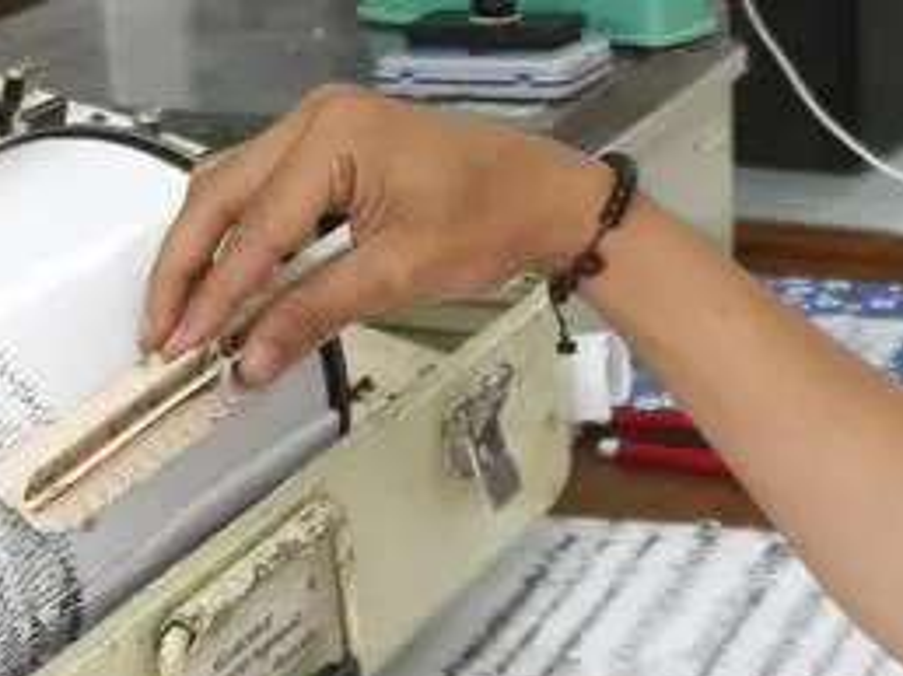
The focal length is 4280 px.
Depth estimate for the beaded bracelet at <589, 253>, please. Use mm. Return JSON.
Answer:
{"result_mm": 1519}
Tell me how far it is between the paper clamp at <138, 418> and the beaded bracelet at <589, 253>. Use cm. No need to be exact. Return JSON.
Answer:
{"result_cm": 21}
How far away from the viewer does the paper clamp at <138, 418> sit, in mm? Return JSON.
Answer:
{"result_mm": 1392}
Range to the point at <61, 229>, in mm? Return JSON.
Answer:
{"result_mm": 1427}
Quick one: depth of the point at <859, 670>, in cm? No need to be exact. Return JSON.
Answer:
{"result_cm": 154}
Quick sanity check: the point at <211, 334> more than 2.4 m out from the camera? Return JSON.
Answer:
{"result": false}
